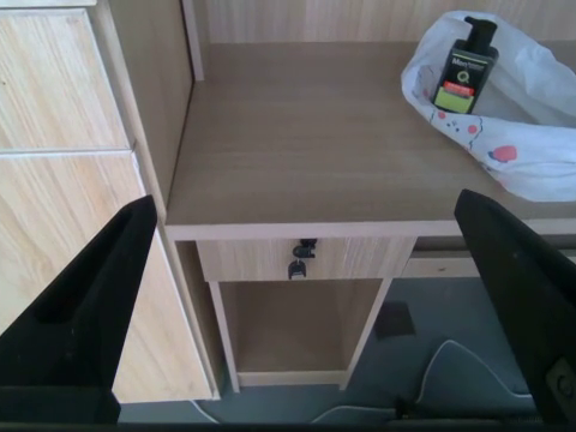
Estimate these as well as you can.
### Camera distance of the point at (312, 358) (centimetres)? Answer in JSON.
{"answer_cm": 97.0}

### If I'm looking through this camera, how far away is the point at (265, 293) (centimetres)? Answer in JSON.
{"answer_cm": 107.0}

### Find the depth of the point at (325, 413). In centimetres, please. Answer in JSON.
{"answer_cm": 100.1}

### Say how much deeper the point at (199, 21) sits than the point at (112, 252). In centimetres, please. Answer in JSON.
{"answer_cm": 56.2}

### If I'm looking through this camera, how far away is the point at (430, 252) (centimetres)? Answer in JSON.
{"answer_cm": 57.6}

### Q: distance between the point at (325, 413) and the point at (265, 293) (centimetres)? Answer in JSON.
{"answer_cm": 34.2}

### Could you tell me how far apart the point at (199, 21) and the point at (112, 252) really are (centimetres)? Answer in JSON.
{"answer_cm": 66.5}

